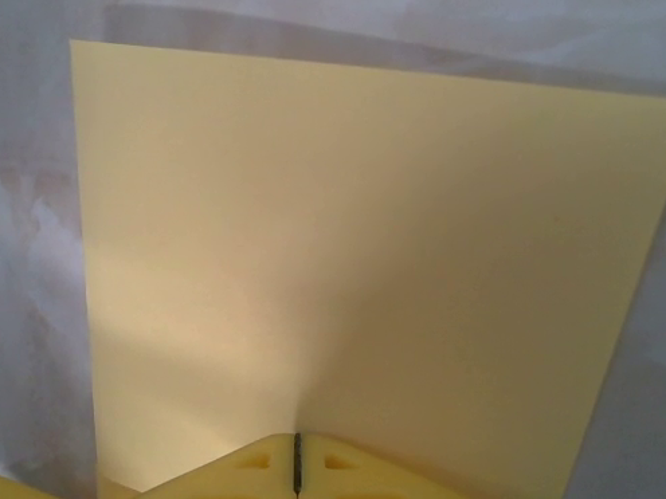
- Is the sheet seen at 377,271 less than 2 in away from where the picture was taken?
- no
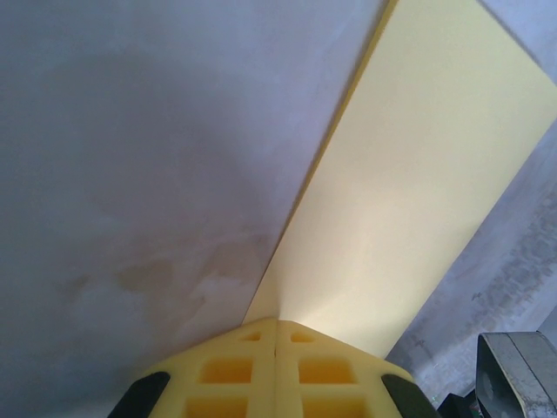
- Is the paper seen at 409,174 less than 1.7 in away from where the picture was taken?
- no
